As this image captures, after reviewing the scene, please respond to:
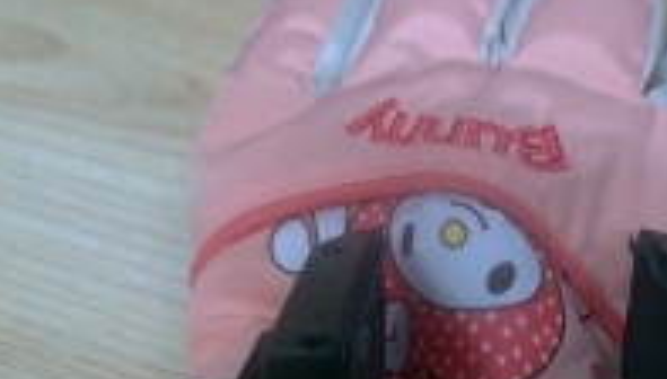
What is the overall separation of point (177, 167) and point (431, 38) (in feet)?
0.194

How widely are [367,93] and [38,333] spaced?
7.6cm

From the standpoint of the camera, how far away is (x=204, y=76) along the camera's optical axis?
0.569 ft

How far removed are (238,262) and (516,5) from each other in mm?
83

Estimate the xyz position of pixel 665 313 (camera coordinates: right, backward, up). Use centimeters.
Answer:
(3.9, -8.2, -1.5)

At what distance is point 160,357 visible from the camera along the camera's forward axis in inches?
5.50

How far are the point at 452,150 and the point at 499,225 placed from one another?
0.022 m

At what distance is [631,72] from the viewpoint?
14.3cm

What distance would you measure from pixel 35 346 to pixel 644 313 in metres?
0.109

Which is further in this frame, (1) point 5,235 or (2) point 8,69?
(2) point 8,69

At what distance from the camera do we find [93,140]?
16.5 centimetres

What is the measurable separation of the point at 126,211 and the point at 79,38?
0.157 ft

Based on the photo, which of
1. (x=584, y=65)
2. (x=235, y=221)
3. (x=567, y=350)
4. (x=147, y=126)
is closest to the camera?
(x=567, y=350)

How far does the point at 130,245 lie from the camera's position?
152mm

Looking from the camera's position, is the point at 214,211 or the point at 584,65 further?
the point at 584,65

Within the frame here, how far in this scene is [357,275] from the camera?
87mm

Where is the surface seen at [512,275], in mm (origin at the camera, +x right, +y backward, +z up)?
(26, -104, -12)

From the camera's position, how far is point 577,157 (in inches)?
4.90

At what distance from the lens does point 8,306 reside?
0.146 meters

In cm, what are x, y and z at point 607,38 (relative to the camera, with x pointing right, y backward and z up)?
(5.5, -14.5, 3.0)

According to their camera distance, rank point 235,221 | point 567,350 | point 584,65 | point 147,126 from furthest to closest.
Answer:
point 147,126 → point 584,65 → point 235,221 → point 567,350

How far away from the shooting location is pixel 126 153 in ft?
0.536
